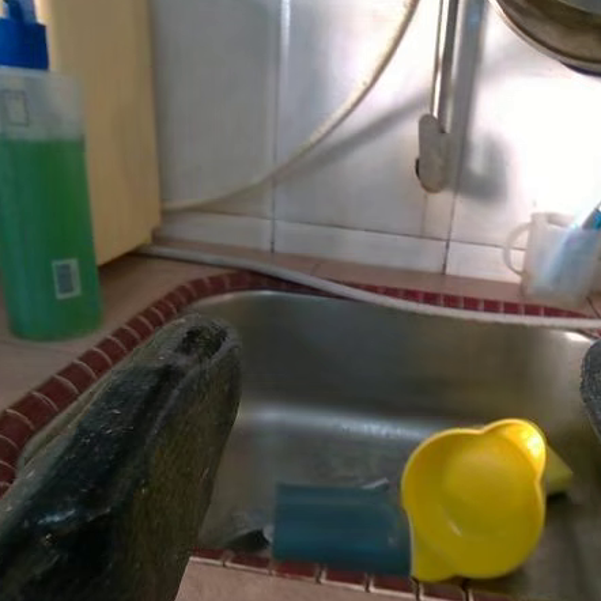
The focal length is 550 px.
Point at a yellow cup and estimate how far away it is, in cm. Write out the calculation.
Location: (473, 494)
Opposite edges: (471, 430), (479, 578)
Apparent size = √((479 - 471)² + (578 - 430)²) = 148 px
True size ≈ 10.5 cm
Depth = focal length · true size / apparent size = 550 · 10.5 / 148 = 39.0 cm
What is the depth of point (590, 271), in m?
0.51
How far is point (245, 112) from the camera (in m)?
0.56
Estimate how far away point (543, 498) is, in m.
0.38
